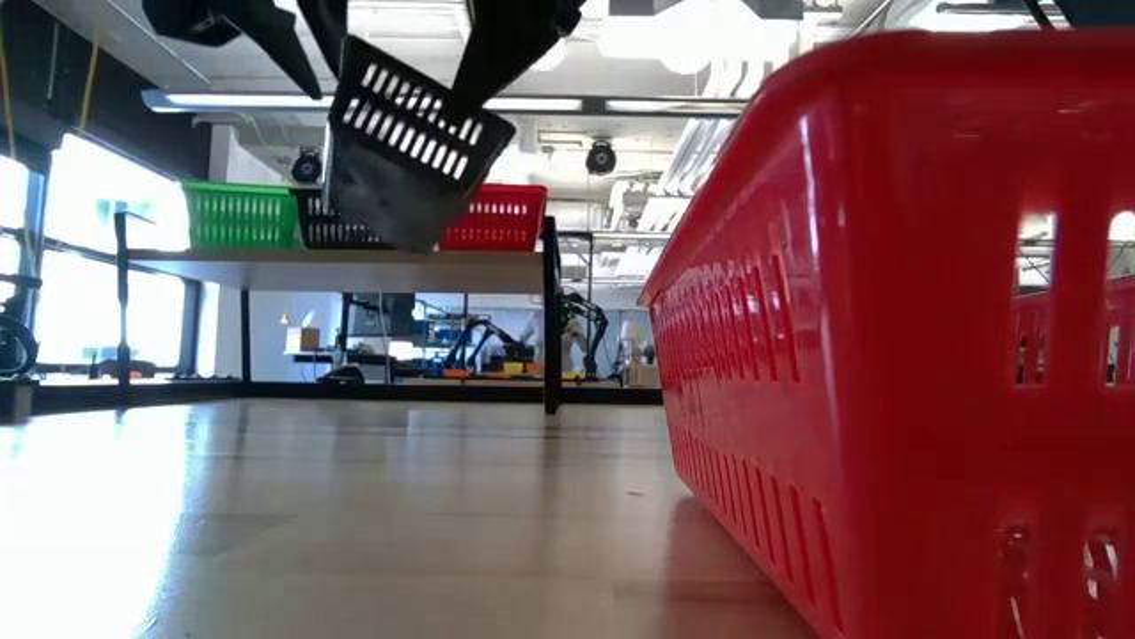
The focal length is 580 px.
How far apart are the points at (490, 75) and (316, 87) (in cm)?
15.4
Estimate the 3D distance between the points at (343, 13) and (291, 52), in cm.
4.5
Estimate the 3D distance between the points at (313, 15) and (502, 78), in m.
0.146
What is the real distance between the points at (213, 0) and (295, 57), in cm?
6.0
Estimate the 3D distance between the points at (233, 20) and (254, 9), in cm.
1.6
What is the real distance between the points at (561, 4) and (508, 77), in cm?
5.0
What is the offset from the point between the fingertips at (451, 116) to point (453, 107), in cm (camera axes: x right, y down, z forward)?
0.2, -0.3, -0.6
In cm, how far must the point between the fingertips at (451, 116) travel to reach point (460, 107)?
0.9
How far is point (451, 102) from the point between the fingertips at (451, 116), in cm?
1.0
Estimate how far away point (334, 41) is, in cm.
39.6
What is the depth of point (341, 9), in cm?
40.6
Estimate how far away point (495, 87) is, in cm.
35.0
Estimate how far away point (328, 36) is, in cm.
39.0
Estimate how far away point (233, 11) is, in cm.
38.5
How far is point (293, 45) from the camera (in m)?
0.412
